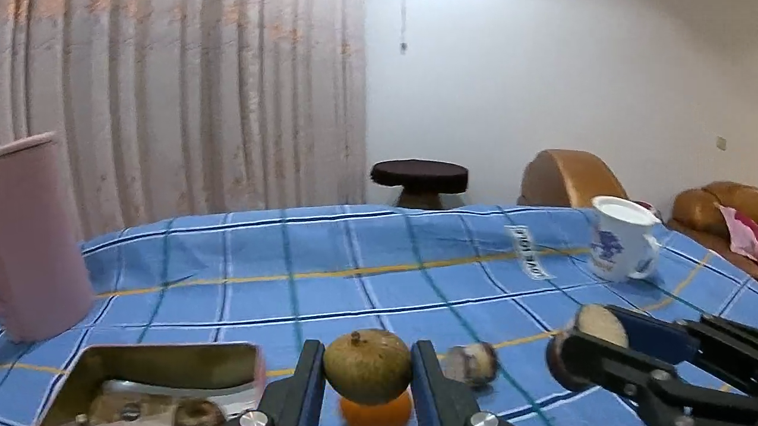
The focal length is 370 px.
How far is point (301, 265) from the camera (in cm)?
42.9
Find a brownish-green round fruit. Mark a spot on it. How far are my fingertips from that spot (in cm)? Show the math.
Where the fingertips would meet: pixel (362, 352), depth ~ 13.1 cm
Brownish-green round fruit: pixel (365, 363), depth ~ 10.5 cm
Forward = object depth - fingertip depth = 10.5 - 13.1 = -2.6 cm
Right of the fingertips ~ 0.1 cm
Down from the fingertips ~ -0.3 cm
Distance = sqrt(forward**2 + right**2 + down**2) = sqrt((-2.6)**2 + 0.1**2 + (-0.3)**2) = 2.6 cm
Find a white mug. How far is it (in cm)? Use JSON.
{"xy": [626, 251], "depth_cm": 39.1}
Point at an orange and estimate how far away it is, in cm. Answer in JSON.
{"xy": [375, 423], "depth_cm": 20.2}
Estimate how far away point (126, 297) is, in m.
0.372
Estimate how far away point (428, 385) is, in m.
0.095
